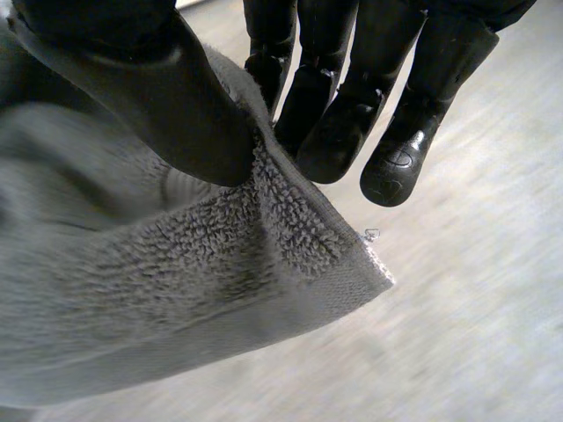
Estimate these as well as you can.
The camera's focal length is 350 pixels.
Tell me the distance between the point at (433, 276) and the point at (508, 342). Report lengths in centimetres.
13.4 cm
How far is the point at (508, 342) from me, looking through this camera, in centimetres?
49.8 cm
How far apart are the point at (517, 308) and the point at (357, 405) in real space, point to point, in centimetres?
28.3 cm
Estimate depth: the point at (433, 276). Report lengths in centimetres.
54.0 cm
How far away does the point at (376, 334) sit from the point where this was shot, in centimetres?
50.9 cm
please estimate depth for the point at (427, 323)
Report lengths in centimetres.
51.4 cm
Need depth of the point at (517, 308) from the camera. Report lengths in centimetres.
51.6 cm
